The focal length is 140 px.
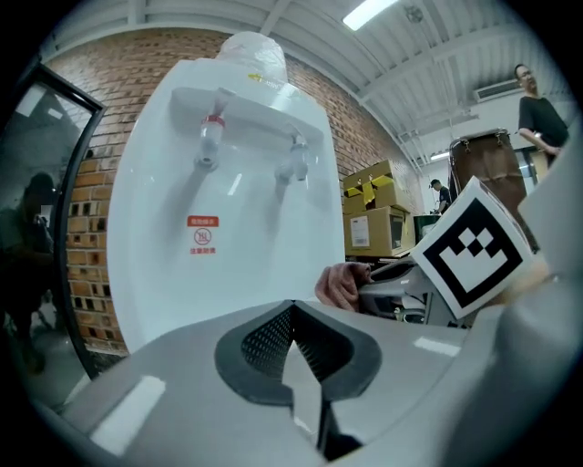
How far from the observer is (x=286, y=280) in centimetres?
18.5

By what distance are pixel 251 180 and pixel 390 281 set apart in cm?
20.5

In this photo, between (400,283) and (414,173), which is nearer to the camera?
(400,283)

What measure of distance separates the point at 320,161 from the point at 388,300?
222 mm

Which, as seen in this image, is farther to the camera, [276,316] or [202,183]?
[202,183]

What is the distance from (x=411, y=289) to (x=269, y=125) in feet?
0.90

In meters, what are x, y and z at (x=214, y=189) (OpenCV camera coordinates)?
(-0.090, -0.051, 0.147)

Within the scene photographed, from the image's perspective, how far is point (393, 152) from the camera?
1861 mm

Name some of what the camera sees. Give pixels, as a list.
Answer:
- strip light [369, 13]

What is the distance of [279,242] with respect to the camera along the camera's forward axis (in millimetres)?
186

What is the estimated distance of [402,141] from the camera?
7.431ft

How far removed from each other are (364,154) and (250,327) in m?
1.58

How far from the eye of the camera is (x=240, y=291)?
0.15 meters

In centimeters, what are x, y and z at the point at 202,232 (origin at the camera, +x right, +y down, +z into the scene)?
(-9.7, -0.1, 13.7)

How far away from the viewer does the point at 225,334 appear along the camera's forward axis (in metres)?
0.06

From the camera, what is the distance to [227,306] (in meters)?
0.14

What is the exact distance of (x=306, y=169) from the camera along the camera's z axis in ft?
0.53
